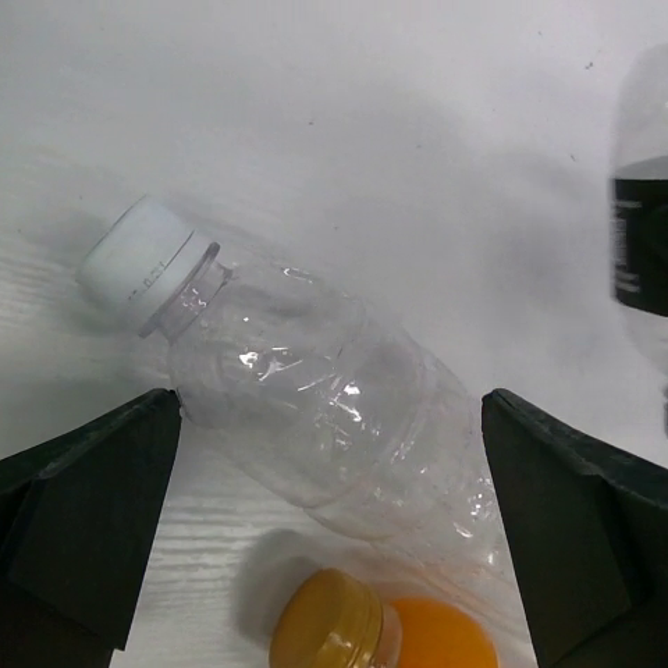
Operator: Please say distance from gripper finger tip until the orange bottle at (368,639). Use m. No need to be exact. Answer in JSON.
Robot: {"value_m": 0.08}
